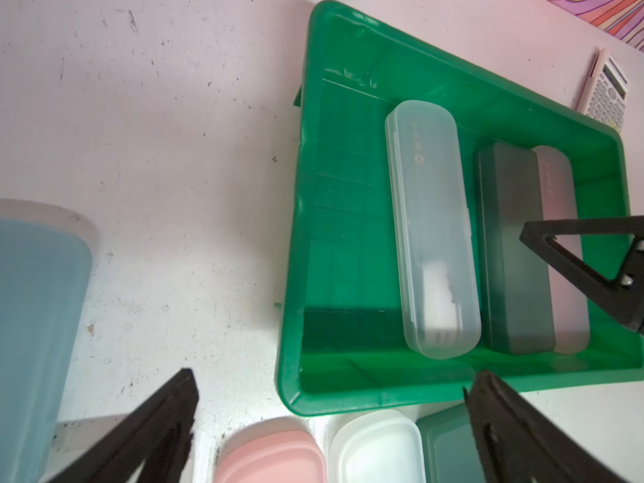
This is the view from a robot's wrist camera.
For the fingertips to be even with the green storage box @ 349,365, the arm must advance 7.6 cm.
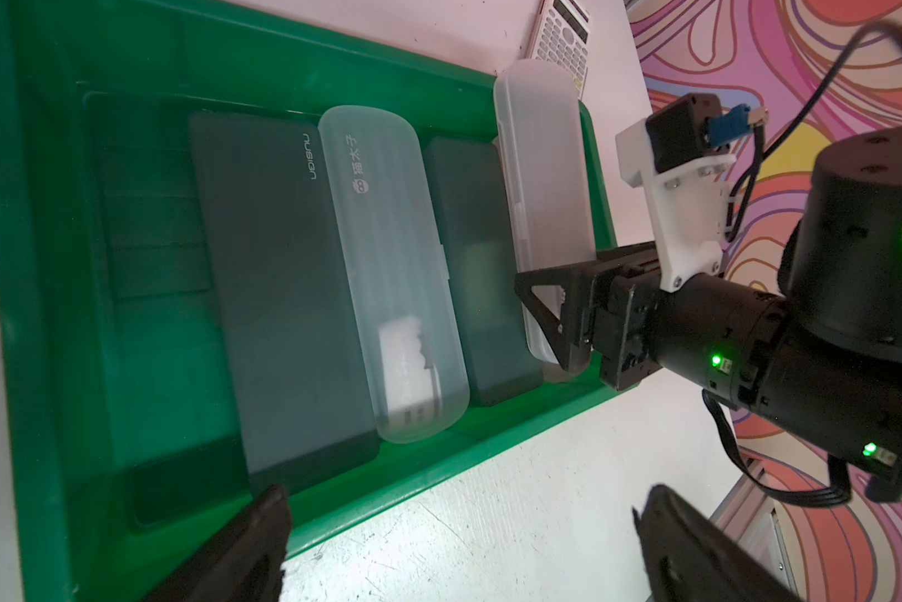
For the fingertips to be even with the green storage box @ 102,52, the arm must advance 15.0 cm.
